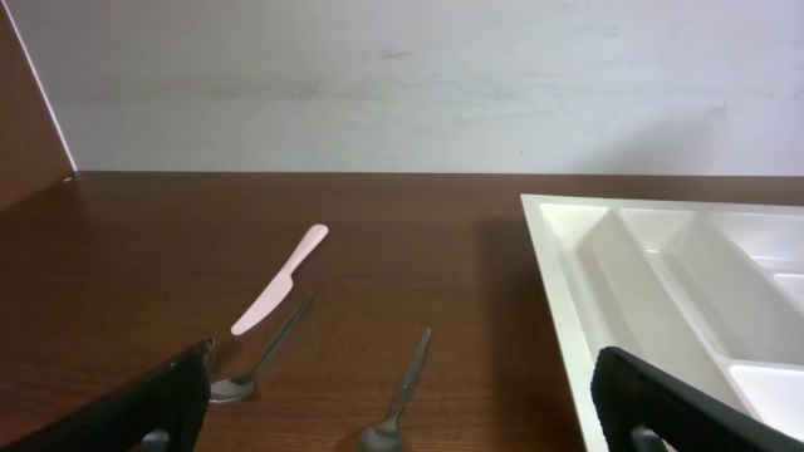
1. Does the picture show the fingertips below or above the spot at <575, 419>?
In the picture, the fingertips are above the spot at <575, 419>.
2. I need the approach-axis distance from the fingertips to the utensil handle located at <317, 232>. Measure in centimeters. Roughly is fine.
Around 34 cm forward.
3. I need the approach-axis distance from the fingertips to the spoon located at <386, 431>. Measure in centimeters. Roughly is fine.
Around 10 cm forward.
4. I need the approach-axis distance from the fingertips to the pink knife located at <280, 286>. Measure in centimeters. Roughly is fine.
Around 25 cm forward.
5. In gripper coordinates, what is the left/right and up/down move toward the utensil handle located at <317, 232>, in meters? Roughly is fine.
It's 0.10 m to the left and 0.14 m down in the gripper's frame.
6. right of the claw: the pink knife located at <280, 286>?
no
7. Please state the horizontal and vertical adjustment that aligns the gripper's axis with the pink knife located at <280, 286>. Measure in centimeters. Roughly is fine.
The in-plane displacement from the gripper axis to the pink knife located at <280, 286> amounts to 11 cm to the left and 15 cm down.
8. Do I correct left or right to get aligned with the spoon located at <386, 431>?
left
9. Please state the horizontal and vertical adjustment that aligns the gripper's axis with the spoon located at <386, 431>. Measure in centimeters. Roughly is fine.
Aligning the claw with the spoon located at <386, 431> in the gripper's own frame takes 1 cm to the left and 16 cm down.
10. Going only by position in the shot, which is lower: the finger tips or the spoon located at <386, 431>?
The spoon located at <386, 431> is lower in the shot.
